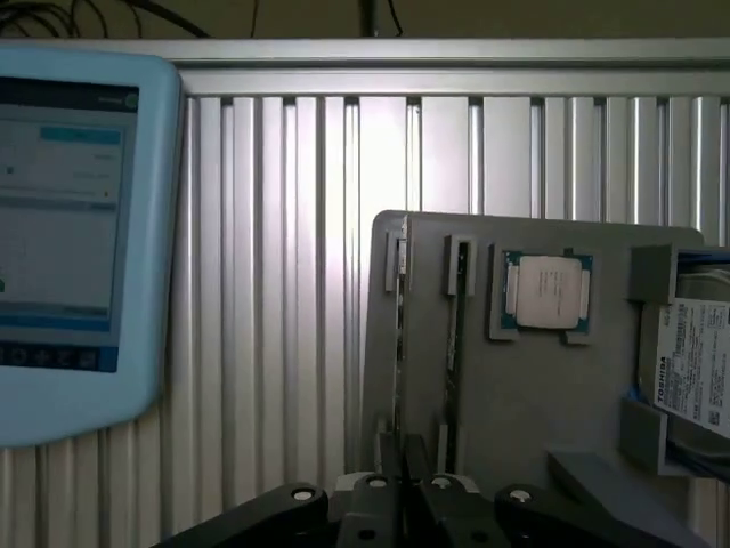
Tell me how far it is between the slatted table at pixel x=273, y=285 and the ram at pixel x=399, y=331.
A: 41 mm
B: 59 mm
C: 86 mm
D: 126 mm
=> C: 86 mm
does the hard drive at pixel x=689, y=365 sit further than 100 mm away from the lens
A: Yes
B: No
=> A: Yes
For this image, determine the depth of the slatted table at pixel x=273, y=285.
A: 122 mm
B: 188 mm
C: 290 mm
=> C: 290 mm
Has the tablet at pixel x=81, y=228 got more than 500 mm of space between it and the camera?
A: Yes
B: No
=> B: No
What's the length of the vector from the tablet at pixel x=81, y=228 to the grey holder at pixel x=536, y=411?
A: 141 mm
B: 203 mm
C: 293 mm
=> C: 293 mm
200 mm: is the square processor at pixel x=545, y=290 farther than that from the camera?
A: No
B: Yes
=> B: Yes
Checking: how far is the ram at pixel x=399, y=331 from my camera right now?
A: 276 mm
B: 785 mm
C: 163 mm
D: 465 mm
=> A: 276 mm
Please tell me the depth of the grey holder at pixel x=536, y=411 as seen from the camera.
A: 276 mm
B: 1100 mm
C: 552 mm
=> A: 276 mm
